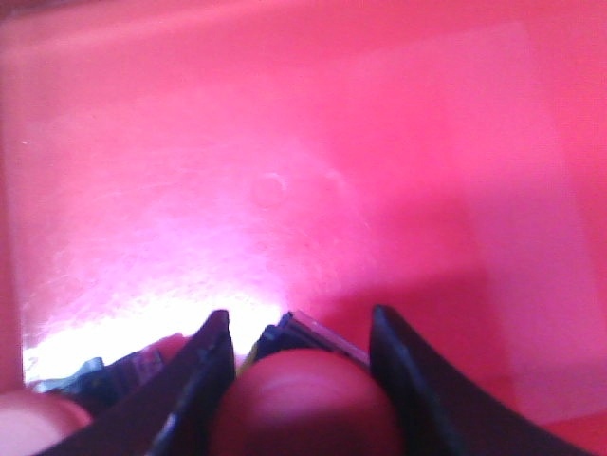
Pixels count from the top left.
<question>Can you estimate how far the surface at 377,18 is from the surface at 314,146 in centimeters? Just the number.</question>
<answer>6.5</answer>
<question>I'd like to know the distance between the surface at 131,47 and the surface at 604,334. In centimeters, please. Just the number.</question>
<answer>23.4</answer>
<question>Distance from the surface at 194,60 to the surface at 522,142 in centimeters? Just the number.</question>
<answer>14.7</answer>
